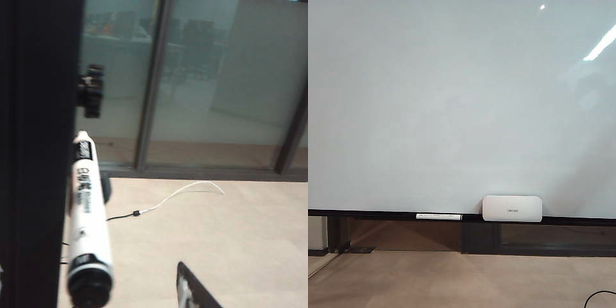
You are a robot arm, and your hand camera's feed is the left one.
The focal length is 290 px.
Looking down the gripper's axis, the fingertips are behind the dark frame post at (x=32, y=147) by 3.2 centimeters.
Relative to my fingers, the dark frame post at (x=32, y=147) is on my left.
